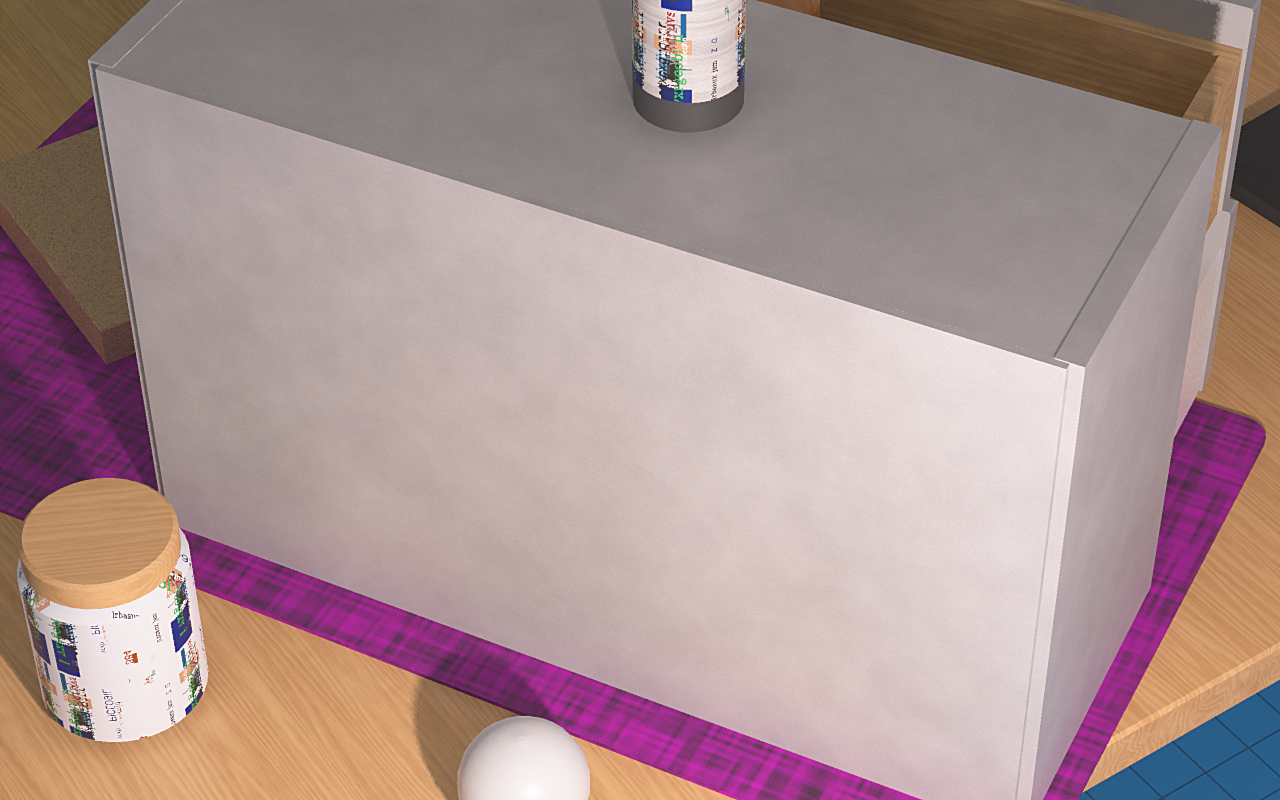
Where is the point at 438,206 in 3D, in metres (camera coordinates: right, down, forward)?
(-0.081, -0.078, 1.199)

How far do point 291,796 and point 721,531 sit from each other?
22.8 cm

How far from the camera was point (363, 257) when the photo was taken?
4.067ft

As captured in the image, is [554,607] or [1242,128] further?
[1242,128]

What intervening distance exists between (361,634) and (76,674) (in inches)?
5.54

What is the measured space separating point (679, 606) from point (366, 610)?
0.171 m

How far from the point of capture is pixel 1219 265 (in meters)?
1.412

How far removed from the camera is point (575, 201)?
3.855ft

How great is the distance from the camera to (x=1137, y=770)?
213.2 centimetres

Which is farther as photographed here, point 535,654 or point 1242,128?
point 1242,128

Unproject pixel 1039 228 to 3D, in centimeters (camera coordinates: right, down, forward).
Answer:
(15.5, -6.7, 116.1)

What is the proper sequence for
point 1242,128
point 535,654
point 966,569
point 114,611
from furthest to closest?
point 1242,128
point 535,654
point 114,611
point 966,569

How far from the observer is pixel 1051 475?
3.734ft

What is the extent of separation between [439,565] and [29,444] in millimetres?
246

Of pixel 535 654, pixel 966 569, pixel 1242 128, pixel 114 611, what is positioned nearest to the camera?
pixel 966 569

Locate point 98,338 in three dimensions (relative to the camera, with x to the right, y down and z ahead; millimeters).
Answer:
(-273, -31, 1501)

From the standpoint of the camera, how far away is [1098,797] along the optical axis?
211.4 cm

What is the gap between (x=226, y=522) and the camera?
1402 millimetres

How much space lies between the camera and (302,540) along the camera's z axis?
1.383 meters

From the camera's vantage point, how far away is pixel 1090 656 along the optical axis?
129.7 cm

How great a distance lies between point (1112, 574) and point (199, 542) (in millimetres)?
433

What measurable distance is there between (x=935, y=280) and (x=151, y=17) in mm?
365

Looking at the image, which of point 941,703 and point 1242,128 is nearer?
point 941,703
